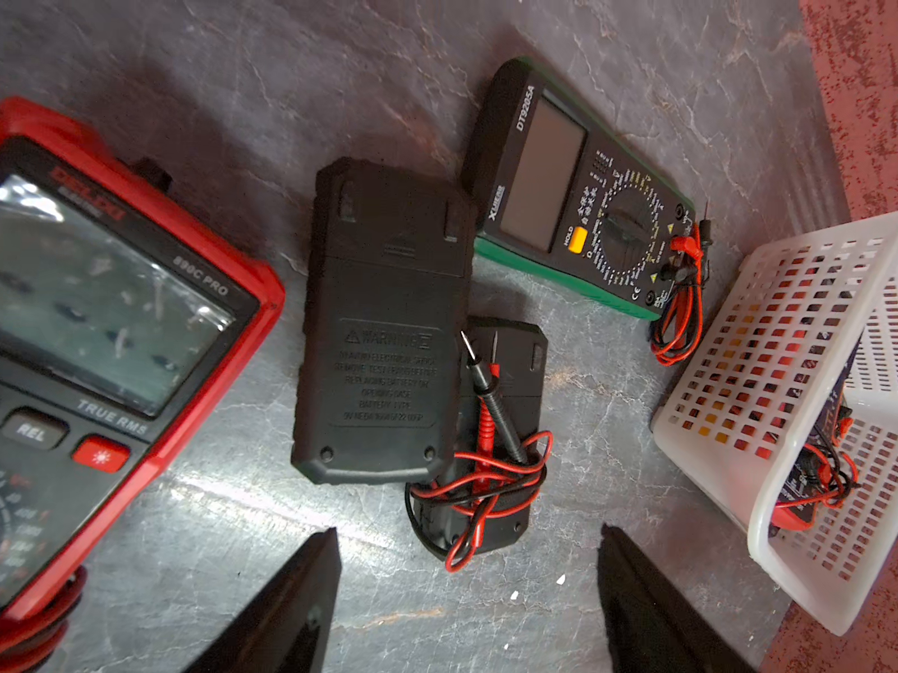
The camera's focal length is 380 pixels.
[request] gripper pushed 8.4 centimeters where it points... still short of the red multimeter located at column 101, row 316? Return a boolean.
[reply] false
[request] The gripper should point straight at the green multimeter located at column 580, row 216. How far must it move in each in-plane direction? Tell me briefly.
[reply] It needs 6.2 centimeters to the right and 4.8 centimeters up.
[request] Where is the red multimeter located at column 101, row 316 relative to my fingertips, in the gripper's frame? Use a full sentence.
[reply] Move the gripper 10.2 centimeters to the left, 4.4 centimeters up and 3.4 centimeters forward.
